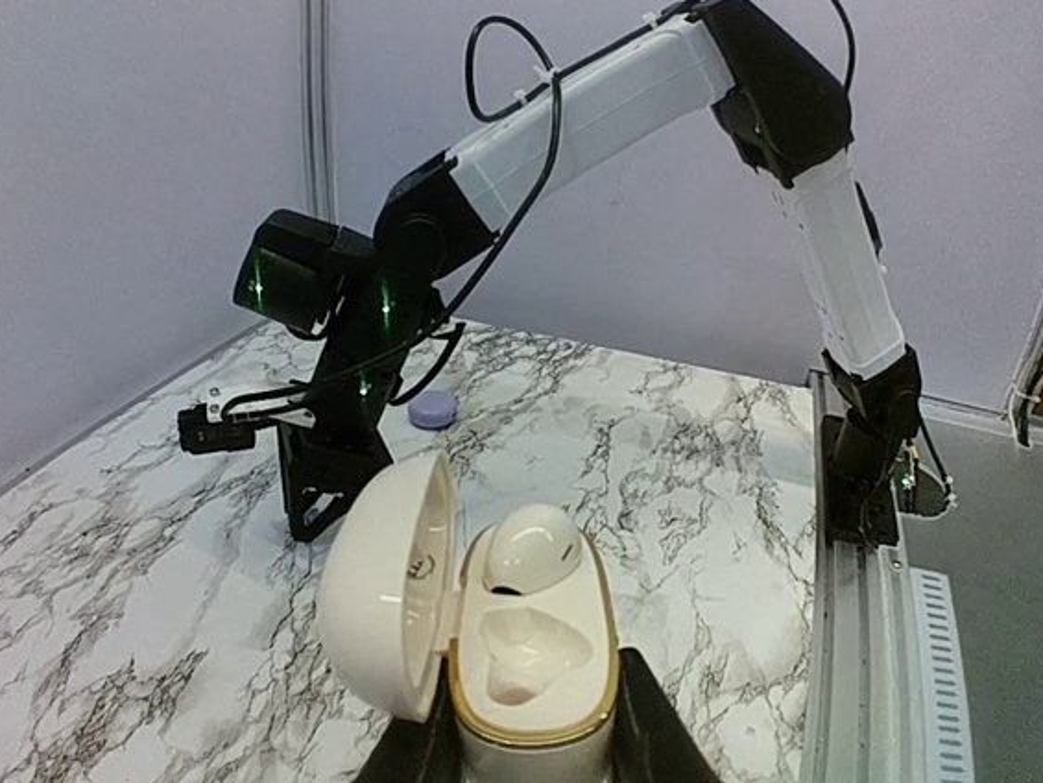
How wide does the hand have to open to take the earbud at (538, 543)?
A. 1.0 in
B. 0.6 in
B
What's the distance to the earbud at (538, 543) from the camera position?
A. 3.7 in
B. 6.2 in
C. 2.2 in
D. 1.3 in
A
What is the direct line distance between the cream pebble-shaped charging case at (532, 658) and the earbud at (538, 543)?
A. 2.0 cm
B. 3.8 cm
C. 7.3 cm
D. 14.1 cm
A
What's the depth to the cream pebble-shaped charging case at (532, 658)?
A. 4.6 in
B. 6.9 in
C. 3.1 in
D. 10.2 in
C
